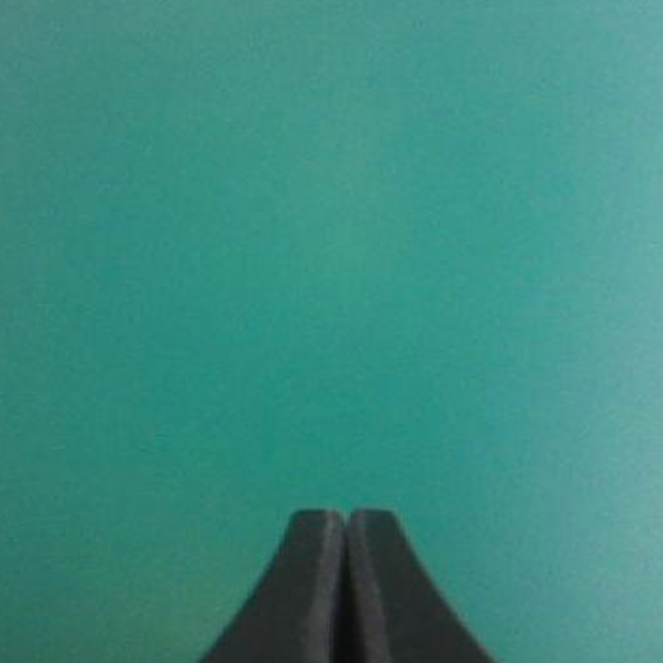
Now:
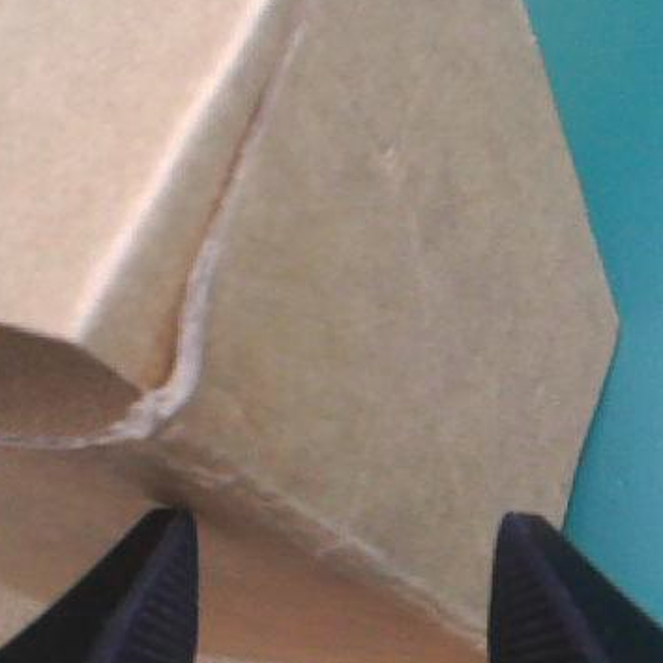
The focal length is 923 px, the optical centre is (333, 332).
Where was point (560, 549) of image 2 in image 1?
on the gripper
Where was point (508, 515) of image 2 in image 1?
on the gripper
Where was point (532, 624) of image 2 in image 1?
on the gripper
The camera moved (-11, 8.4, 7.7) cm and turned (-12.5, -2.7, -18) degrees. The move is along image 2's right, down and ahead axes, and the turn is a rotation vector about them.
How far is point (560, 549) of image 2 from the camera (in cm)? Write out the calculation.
Same point in image 1: it moves with the camera, so can't triangulate
Depth ≈ 10.7 cm
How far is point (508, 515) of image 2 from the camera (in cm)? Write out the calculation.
Same point in image 1: it moves with the camera, so can't triangulate
Depth ≈ 11.8 cm
